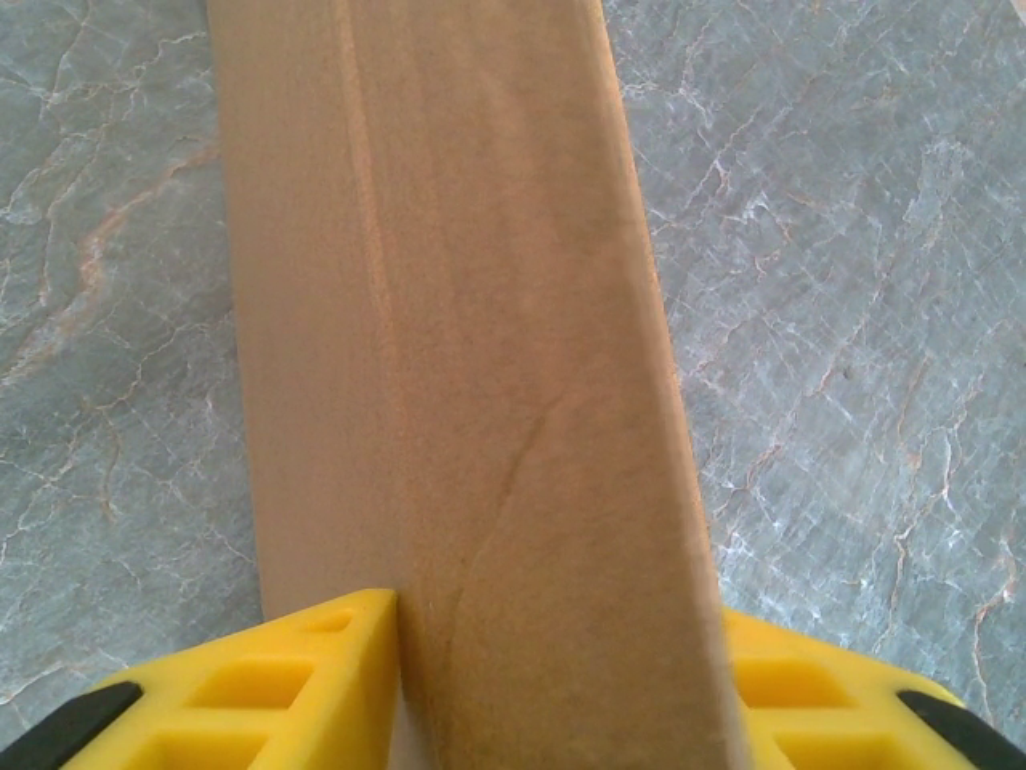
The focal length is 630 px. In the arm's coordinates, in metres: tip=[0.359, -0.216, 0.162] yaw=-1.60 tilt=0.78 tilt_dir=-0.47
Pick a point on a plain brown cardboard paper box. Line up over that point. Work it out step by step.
Plain brown cardboard paper box: at (468, 433)
Spot straight below the gripper: (358, 574)
Offset right in the picture ≈ -0.014 m (measured in the arm's xy plane; from this camera angle, the point appears right of the landing spot)
Offset up in the picture ≈ 0.024 m
Picture right, in the arm's axes = (cos(yaw), sin(yaw)) = (cos(-1.60), sin(-1.60)) = (-0.029, -1.000)
Picture up, in the arm's axes = (-sin(yaw), cos(yaw)) = (1.000, -0.029)
Move = offset right × picture right + offset up × picture up = -0.014 × (-0.029, -1.000) + 0.024 × (1.000, -0.029) = (0.024, 0.013) m
Goal = tip + move = (0.359, -0.216) + (0.024, 0.013) = (0.383, -0.203) m
Distance to move = √(0.024² + 0.013²) = 0.027 m
Already lined up (within 0.02 m)? 0.027 ≥ 0.02, so no
